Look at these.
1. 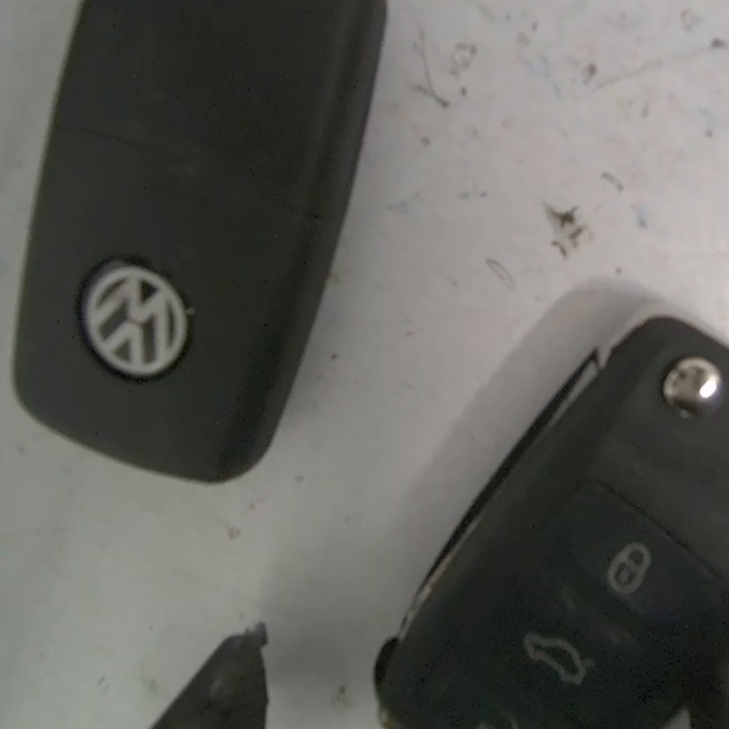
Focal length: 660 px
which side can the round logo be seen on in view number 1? left
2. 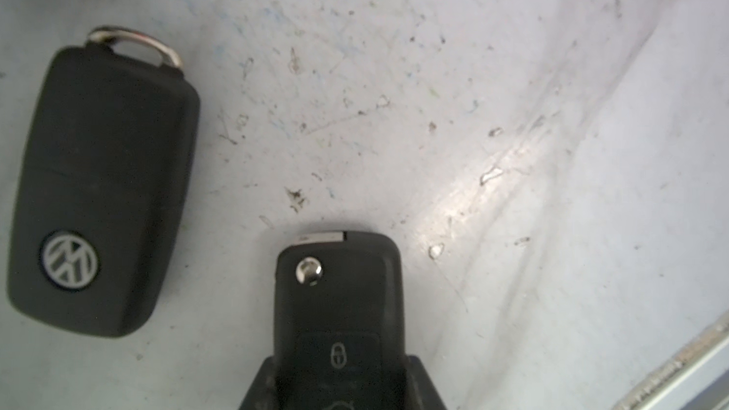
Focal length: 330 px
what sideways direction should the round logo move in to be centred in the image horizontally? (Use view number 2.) right
